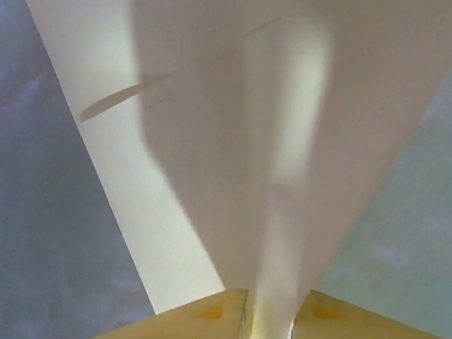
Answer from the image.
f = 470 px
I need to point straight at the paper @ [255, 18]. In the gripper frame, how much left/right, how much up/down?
0.004 m to the left / 0.040 m up.
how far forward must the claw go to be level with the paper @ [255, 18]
0.051 m.
